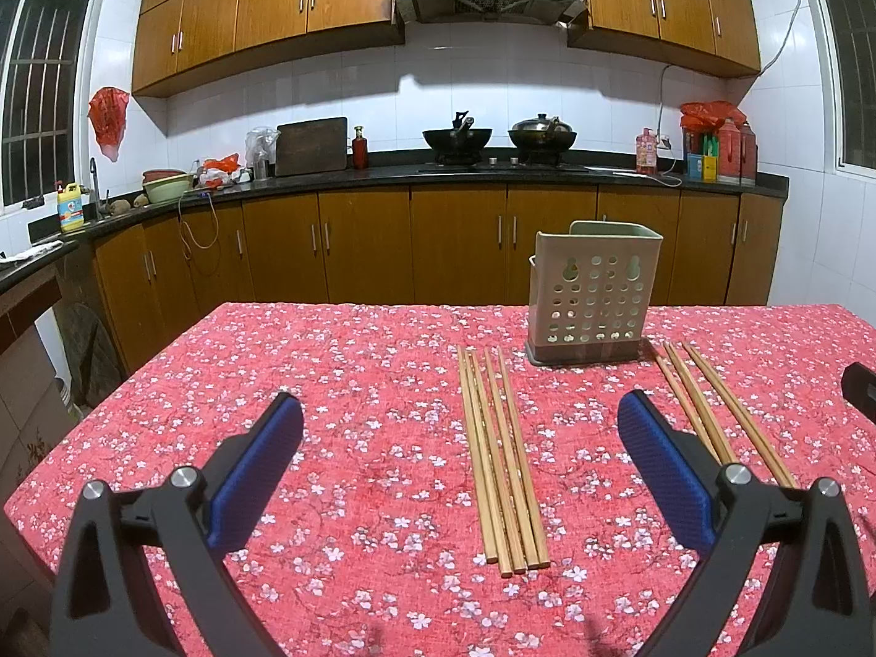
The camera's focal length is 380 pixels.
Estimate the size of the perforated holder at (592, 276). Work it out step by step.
Actual size: about 15.5 cm
Edges: (590, 363), (597, 221)
Size in the image = sqrt((597 - 590)^2 + (363 - 221)^2) = 142 px
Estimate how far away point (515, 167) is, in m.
1.527
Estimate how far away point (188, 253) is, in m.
1.462
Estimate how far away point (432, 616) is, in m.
0.146
